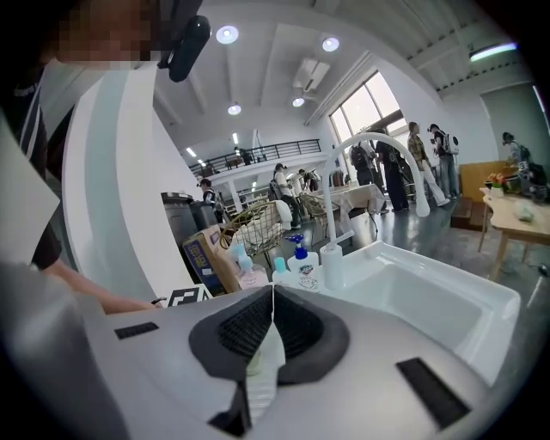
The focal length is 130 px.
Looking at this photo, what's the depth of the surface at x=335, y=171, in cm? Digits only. 536.3
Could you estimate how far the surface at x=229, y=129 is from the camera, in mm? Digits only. 4830
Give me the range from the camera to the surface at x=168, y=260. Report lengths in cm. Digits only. 39.8
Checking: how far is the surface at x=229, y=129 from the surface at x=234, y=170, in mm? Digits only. 1930
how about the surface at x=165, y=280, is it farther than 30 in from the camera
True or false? False.
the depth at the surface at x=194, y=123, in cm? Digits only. 422.9
